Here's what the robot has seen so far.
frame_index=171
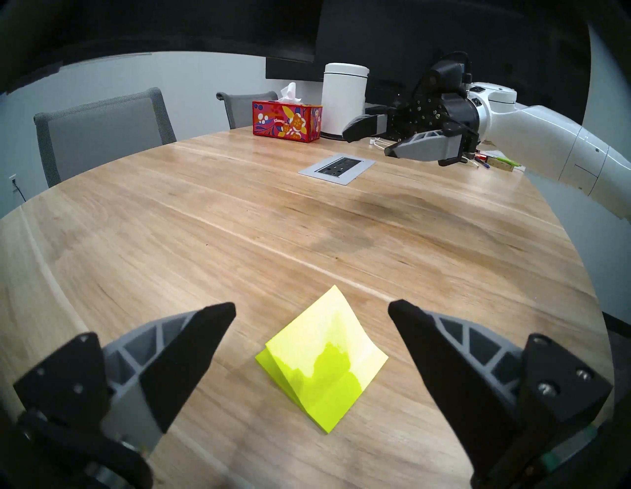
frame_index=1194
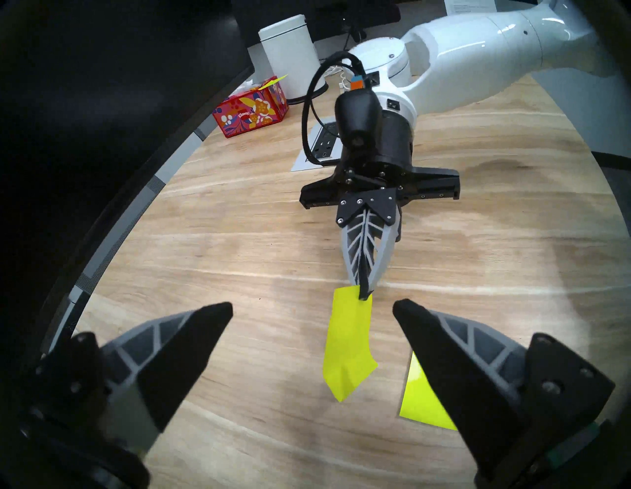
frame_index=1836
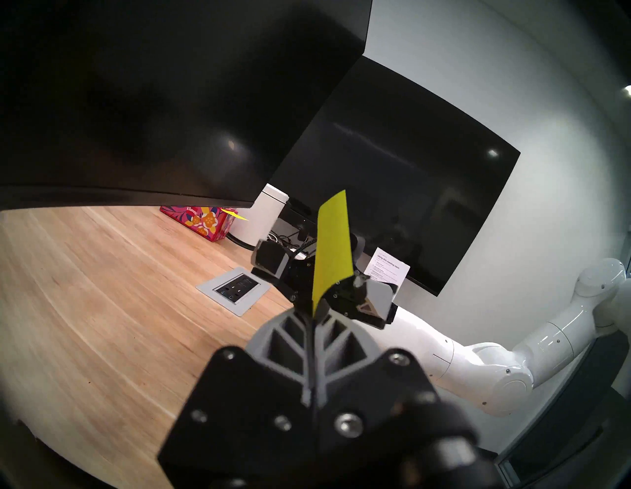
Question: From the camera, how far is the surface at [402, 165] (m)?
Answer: 1.241 m

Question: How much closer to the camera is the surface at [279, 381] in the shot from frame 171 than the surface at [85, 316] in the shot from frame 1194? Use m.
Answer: 0.294 m

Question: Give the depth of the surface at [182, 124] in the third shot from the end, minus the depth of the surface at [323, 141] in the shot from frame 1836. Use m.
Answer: 0.654 m

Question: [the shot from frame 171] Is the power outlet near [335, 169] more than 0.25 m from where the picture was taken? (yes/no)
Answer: Yes

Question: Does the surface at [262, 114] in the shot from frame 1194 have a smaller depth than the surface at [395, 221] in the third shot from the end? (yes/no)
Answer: No

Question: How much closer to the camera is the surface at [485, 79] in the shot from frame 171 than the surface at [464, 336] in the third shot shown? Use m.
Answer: 0.533 m

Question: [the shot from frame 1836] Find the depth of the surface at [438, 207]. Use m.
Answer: 1.243 m

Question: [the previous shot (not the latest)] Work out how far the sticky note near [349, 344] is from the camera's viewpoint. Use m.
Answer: 0.168 m

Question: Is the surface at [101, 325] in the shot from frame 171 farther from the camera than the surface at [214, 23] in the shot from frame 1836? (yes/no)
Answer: Yes

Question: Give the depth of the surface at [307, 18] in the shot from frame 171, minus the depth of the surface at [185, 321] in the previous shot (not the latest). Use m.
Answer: 0.230 m

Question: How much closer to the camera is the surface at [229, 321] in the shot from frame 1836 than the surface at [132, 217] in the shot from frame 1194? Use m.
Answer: 0.291 m

